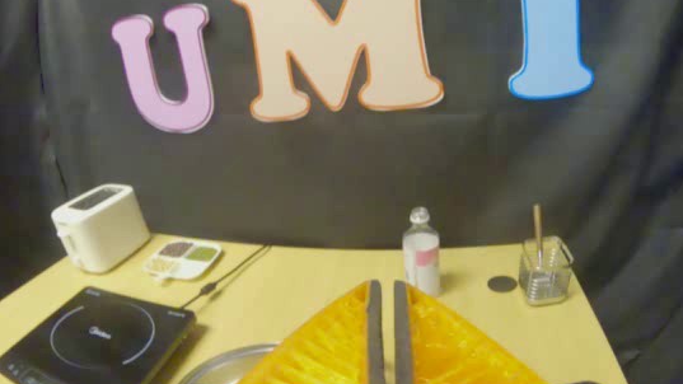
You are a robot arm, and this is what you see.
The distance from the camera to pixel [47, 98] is 0.921 meters.
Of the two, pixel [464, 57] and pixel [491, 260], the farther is pixel [491, 260].
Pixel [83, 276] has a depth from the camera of 0.811 meters.
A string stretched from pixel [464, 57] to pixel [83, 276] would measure 0.993 meters.
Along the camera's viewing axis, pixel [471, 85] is 0.685 meters out.
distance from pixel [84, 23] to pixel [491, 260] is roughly 1.132 meters
